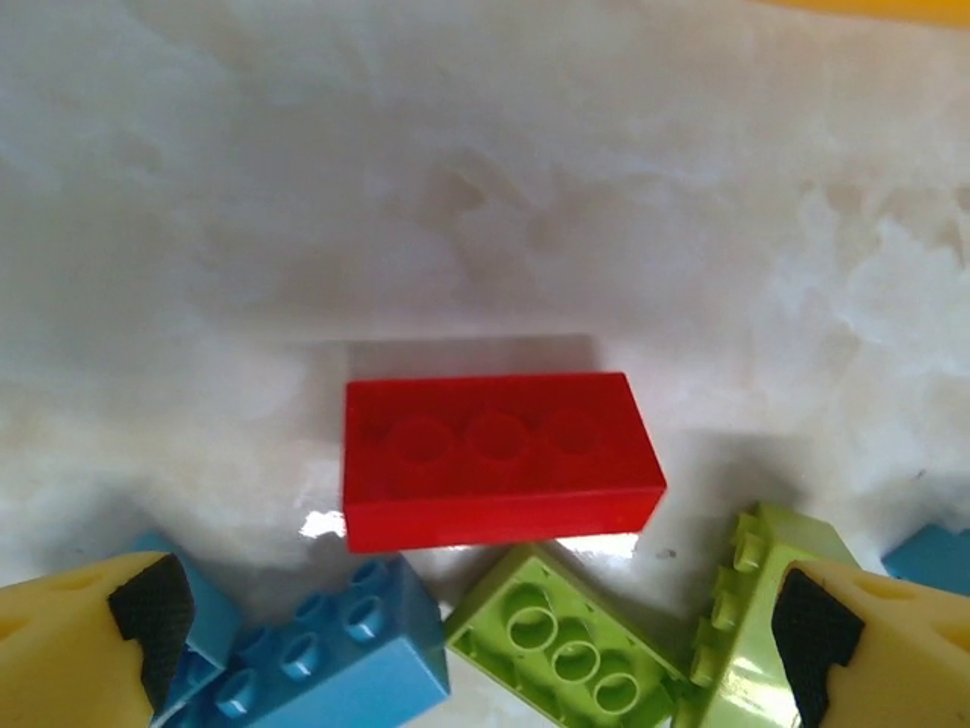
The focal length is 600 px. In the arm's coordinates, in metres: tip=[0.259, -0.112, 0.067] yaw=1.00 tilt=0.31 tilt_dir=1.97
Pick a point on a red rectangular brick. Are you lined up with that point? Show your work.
Red rectangular brick: at (497, 455)
Where the gripper would land: (459, 521)
Offset right in the picture ≈ 0.009 m
Offset up in the picture ≈ 0.012 m
Picture right, in the arm's axes = (cos(yaw), sin(yaw)) = (cos(1.00), sin(1.00)) = (0.540, 0.841)
Picture up, in the arm's axes = (-sin(yaw), cos(yaw)) = (-0.841, 0.540)
Move = offset right * picture right + offset up * picture up = 0.009 * (0.540, 0.841) + 0.012 * (-0.841, 0.540) = (-0.005, 0.014) m
Target = tip + move = (0.259, -0.112) + (-0.005, 0.014) = (0.254, -0.098) m
Distance to move = sqrt((-0.005)^2 + 0.014^2) = 0.015 m
Lined up (within 0.02 m)? 0.015 < 0.02, so yes
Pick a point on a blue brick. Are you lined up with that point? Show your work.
Blue brick: at (326, 660)
Where the gripper would land: (459, 521)
Offset right in the picture ≈ -0.027 m
Offset up in the picture ≈ -0.034 m
Picture right, in the arm's axes = (cos(yaw), sin(yaw)) = (cos(1.00), sin(1.00)) = (0.540, 0.841)
Picture up, in the arm's axes = (-sin(yaw), cos(yaw)) = (-0.841, 0.540)
Move = offset right * picture right + offset up * picture up = -0.027 * (0.540, 0.841) + (-0.034) * (-0.841, 0.540) = (0.014, -0.041) m
Target = tip + move = (0.259, -0.112) + (0.014, -0.041) = (0.273, -0.153) m
Distance to move = sqrt(0.014^2 + (-0.041)^2) = 0.043 m
Lined up (within 0.02 m)? 0.043 >= 0.02, so no
